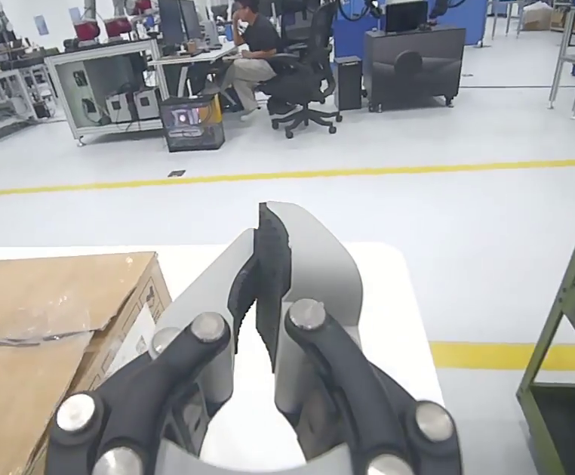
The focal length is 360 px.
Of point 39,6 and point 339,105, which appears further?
point 39,6

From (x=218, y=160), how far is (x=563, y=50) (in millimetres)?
2995

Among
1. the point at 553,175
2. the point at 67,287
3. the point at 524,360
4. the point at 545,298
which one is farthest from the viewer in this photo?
the point at 553,175

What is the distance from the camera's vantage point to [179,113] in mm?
2874

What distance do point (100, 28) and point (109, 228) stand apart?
2635mm

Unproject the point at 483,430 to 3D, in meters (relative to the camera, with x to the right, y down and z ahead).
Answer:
(0.513, 0.505, 0.957)

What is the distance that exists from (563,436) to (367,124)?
280.3 cm

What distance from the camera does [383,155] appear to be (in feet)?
8.52

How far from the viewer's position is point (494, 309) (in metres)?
1.31

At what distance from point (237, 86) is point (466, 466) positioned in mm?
3371

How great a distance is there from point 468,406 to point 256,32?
317.9 cm

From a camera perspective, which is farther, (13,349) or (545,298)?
(545,298)

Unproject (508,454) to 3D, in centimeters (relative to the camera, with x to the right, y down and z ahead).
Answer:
(55.0, 53.8, 89.9)

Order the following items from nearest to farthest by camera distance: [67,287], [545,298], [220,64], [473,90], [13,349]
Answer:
1. [13,349]
2. [67,287]
3. [545,298]
4. [220,64]
5. [473,90]

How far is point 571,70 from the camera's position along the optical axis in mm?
4161

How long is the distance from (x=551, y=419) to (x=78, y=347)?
1.00 metres

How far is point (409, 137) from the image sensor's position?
9.382ft

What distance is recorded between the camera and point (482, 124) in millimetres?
2974

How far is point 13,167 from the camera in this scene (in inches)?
121.20

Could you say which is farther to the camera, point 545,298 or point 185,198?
point 185,198

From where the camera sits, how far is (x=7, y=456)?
0.20 m

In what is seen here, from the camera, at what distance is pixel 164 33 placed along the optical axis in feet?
9.02

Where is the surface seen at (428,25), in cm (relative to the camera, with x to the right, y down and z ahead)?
(127.9, -192.8, 322.3)
